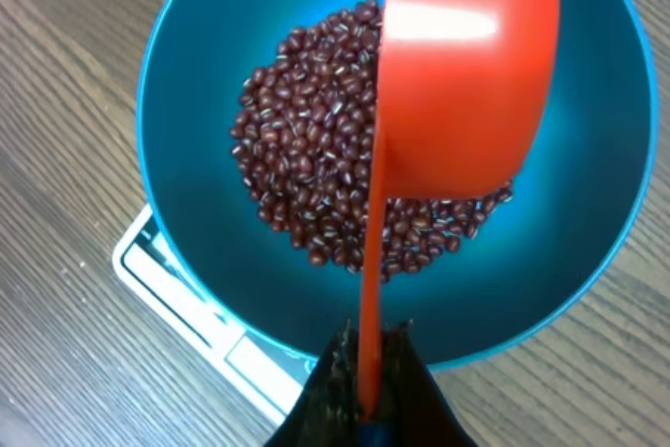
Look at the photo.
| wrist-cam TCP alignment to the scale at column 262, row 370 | 5.8 centimetres to the left, then 10.9 centimetres down |
